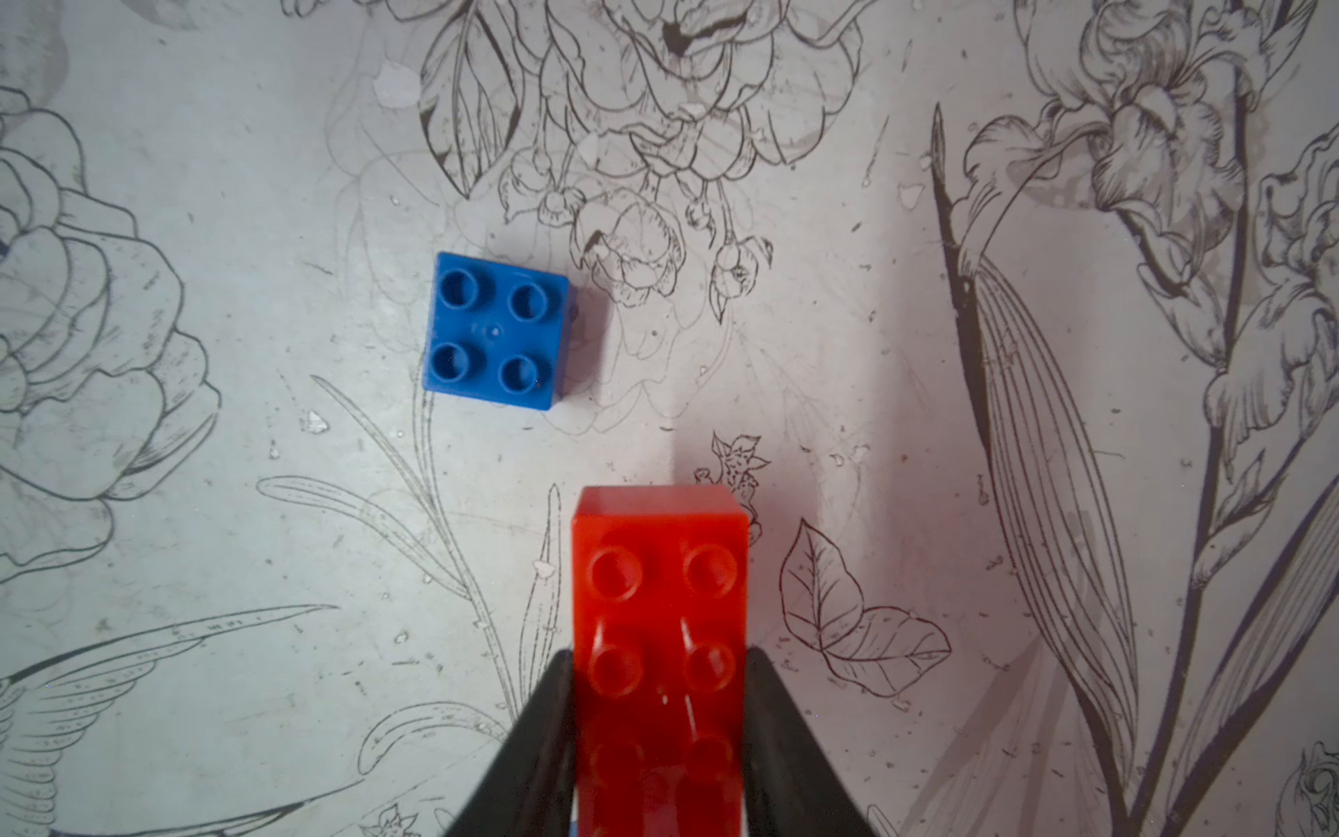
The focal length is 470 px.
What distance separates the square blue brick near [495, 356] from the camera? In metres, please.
Somewhere near 0.114 metres.
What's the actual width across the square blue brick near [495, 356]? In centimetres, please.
About 3.1 centimetres, judging by the image.
